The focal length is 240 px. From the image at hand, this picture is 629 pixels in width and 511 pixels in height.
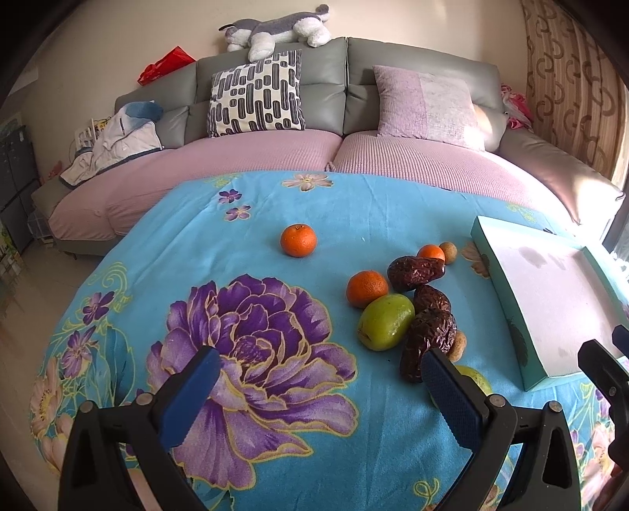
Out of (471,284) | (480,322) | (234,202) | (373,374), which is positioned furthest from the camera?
(234,202)

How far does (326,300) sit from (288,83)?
91.1cm

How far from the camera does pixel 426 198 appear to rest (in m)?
0.36

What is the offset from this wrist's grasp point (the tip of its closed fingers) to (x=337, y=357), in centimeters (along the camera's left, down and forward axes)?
(-1.5, 2.8, 4.8)

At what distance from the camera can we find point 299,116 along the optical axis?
75.5cm

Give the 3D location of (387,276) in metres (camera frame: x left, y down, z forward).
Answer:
(-0.071, -0.001, 0.241)

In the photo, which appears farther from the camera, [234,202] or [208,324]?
[234,202]

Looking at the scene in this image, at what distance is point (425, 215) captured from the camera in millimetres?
324

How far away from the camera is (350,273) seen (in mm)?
245

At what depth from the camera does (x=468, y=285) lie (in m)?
0.23

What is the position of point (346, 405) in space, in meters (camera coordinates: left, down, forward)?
(-0.019, 0.089, 0.151)

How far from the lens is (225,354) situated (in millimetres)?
176

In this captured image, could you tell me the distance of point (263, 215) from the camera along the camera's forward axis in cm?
32.4

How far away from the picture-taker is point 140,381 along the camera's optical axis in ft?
0.50

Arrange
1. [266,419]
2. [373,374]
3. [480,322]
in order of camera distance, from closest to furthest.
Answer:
1. [266,419]
2. [373,374]
3. [480,322]

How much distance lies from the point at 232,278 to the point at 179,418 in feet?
0.61

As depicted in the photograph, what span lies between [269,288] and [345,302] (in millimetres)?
73

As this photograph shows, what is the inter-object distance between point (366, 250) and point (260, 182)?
0.811 feet

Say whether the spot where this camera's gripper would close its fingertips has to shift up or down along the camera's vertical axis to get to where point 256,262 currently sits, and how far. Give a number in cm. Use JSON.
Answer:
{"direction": "up", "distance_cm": 5.1}

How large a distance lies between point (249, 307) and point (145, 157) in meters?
1.10

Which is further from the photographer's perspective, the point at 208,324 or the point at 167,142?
the point at 167,142

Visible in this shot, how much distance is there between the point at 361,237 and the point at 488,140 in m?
0.96

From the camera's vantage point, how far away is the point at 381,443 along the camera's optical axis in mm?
128

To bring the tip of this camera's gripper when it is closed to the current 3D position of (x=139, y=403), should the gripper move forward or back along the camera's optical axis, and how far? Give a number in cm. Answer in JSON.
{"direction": "back", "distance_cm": 7.4}

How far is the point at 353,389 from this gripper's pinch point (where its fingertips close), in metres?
0.06

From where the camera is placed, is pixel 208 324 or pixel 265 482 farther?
pixel 208 324

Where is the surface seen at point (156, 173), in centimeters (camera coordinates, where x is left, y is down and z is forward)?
(51.1, -32.5, 58.1)
